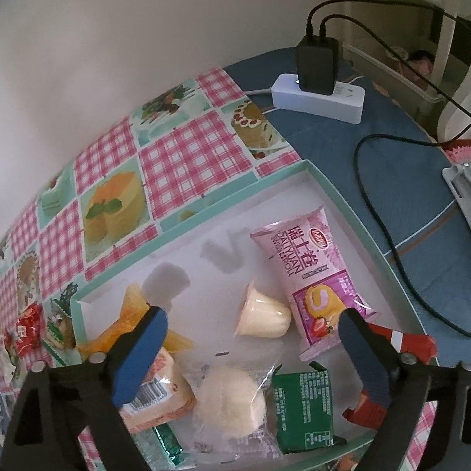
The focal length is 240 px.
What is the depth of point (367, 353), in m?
0.07
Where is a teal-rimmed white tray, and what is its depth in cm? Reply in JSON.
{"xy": [277, 179], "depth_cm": 20.7}
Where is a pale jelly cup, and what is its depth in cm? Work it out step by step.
Location: (261, 311)
Endpoints: (241, 306), (291, 320)
Apparent size = √((291 - 241)² + (320 - 306)²) = 52 px
Actual size ≈ 3.7 cm
Distance from the camera = focal length × actual size / apparent size = 240 × 3.7 / 52 = 17.1 cm
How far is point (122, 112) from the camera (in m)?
0.32
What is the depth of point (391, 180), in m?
0.21
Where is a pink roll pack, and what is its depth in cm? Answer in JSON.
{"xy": [307, 275], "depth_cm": 15.7}
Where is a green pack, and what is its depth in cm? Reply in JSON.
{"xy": [302, 406], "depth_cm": 13.5}
